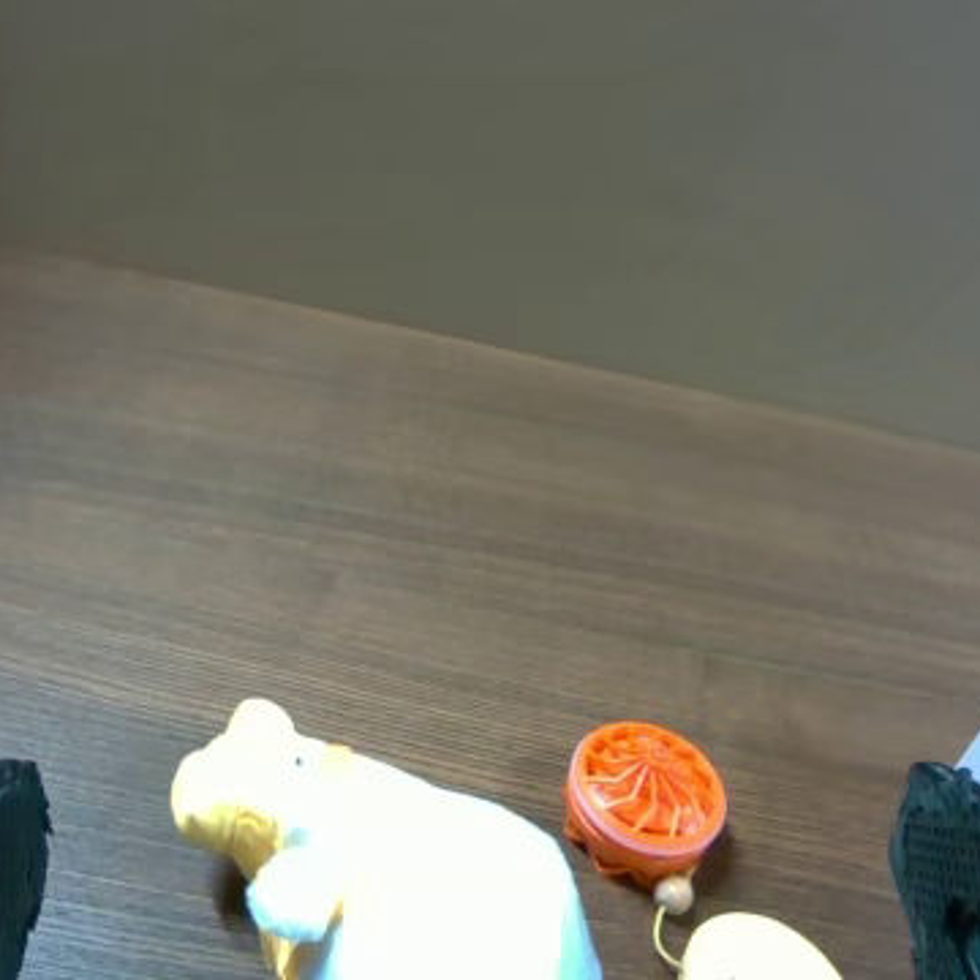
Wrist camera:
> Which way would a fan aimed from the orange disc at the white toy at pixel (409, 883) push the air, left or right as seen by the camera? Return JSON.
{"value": "left"}
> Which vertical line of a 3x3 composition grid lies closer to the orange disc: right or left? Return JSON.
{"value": "right"}
